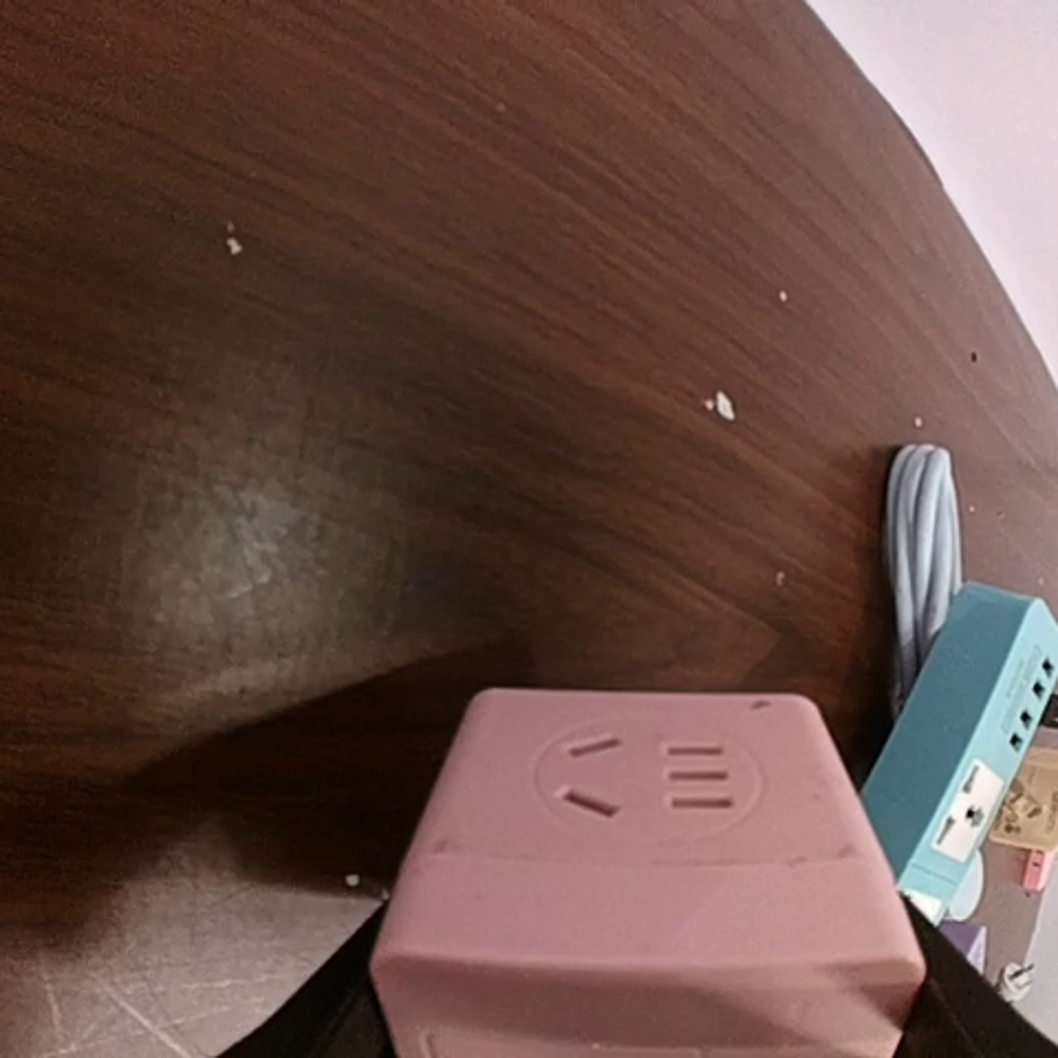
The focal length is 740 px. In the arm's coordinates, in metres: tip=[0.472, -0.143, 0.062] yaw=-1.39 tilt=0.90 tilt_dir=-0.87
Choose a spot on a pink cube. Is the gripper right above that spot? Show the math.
Pink cube: pixel (649, 876)
Spot straight below the gripper: (427, 824)
Offset right in the picture ~ -0.014 m (as if seen from straight overhead; perspective puts the point's pixel right of the landing spot)
Offset up in the picture ~ 0.019 m (as if seen from straight overhead; perspective puts the point's pixel below the landing spot)
Picture right, in the arm's axes = (cos(yaw), sin(yaw)) = (cos(-1.39), sin(-1.39)) = (0.180, -0.984)
Picture up, in the arm's axes = (-sin(yaw), cos(yaw)) = (0.984, 0.180)
Move = offset right * picture right + offset up * picture up = -0.014 * (0.180, -0.984) + 0.019 * (0.984, 0.180) = (0.016, 0.017) m
Goal = tip + move = (0.472, -0.143) + (0.016, 0.017) = (0.488, -0.126) m
Length of the move = sqrt(0.016**2 + 0.017**2) = 0.023 m
Lined up (within 0.02 m)? 0.023 >= 0.02, so no
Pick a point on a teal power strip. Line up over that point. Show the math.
Teal power strip: pixel (948, 765)
Spot straight below the gripper: (427, 824)
Offset right in the picture ~ 0.166 m
Offset up in the picture ~ -0.021 m (as if seen from straight overhead; perspective puts the point's pixel above the landing spot)
Picture right, in the arm's axes = (cos(yaw), sin(yaw)) = (cos(-1.39), sin(-1.39)) = (0.180, -0.984)
Picture up, in the arm's axes = (-sin(yaw), cos(yaw)) = (0.984, 0.180)
Move = offset right * picture right + offset up * picture up = 0.166 * (0.180, -0.984) + (-0.021) * (0.984, 0.180) = (0.009, -0.167) m
Goal = tip + move = (0.472, -0.143) + (0.009, -0.167) = (0.481, -0.310) m
Length of the move = sqrt(0.009**2 + (-0.167)**2) = 0.167 m
Already lined up (within 0.02 m)? 0.167 >= 0.02, so no
